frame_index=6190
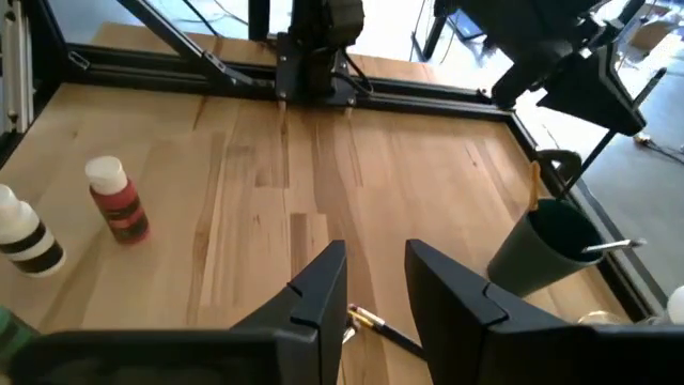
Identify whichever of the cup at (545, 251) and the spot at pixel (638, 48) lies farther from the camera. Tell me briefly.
Probably the spot at pixel (638, 48).
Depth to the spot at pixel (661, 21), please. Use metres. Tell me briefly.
About 3.386 m.
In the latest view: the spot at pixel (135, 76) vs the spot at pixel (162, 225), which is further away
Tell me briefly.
The spot at pixel (135, 76) is deeper.
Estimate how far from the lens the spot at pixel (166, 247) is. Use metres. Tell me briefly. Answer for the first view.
0.358 m from the camera.
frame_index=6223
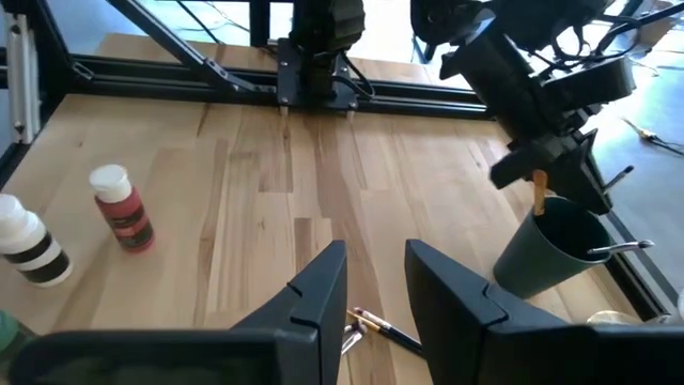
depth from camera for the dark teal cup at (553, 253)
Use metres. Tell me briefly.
Depth: 0.324 m.
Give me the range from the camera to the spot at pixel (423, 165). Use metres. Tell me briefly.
The camera is 0.527 m from the spot at pixel (423, 165).
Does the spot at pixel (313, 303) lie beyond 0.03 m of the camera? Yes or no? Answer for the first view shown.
yes
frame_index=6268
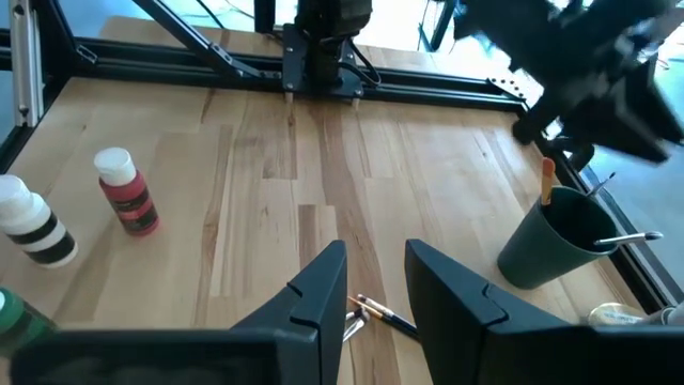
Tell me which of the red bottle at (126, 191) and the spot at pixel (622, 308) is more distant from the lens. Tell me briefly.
the spot at pixel (622, 308)
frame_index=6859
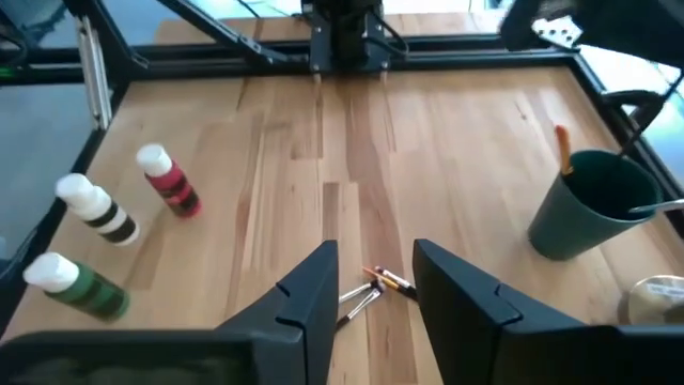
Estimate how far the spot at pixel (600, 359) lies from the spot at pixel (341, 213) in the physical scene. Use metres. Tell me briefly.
About 0.379 m, straight-line.
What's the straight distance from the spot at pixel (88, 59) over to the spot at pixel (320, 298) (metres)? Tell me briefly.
About 0.590 m.
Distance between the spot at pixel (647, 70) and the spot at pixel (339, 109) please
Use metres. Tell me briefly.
Looks like 0.491 m.
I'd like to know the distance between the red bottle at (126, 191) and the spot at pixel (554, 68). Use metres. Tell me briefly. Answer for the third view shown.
Approximately 0.385 m.
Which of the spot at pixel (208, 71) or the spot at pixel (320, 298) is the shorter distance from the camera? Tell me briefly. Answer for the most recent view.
The spot at pixel (320, 298) sits closer.
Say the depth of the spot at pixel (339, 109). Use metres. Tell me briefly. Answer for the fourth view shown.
Roughly 0.519 m from the viewpoint.
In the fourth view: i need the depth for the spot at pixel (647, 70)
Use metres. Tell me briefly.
I'd estimate 0.542 m.
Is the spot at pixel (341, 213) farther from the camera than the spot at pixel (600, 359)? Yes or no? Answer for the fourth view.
yes
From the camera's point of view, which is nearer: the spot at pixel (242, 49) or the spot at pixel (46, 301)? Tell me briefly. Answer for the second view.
The spot at pixel (46, 301) is closer.
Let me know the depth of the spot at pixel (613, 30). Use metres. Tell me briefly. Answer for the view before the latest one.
The spot at pixel (613, 30) sits about 0.256 m away.
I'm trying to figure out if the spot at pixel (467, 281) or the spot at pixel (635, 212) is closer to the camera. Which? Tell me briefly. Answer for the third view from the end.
It looks like the spot at pixel (467, 281) is nearer.
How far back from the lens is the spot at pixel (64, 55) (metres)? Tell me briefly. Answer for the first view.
I'd say 0.458 m.
